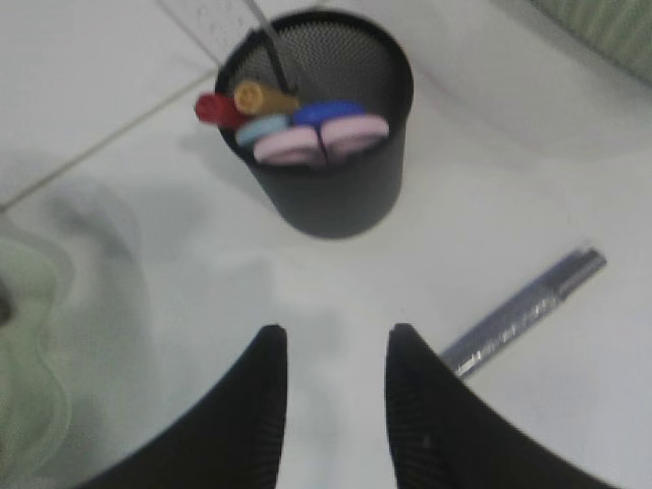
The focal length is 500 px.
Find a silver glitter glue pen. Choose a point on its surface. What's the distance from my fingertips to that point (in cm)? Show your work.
Where the fingertips would meet: pixel (336, 359), depth ≈ 12.0 cm
Silver glitter glue pen: pixel (551, 289), depth ≈ 26.3 cm
Ahead = object depth - fingertip depth = 26.3 - 12.0 = 14.3 cm
Right of the fingertips ≈ 11.5 cm
Down from the fingertips ≈ 0.1 cm
Distance = √(ahead² + right² + down²) = √(14.3² + 11.5² + 0.1²) = 18.4 cm
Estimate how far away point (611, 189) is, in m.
0.283
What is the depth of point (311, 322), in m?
0.280
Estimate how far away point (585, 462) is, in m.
0.246
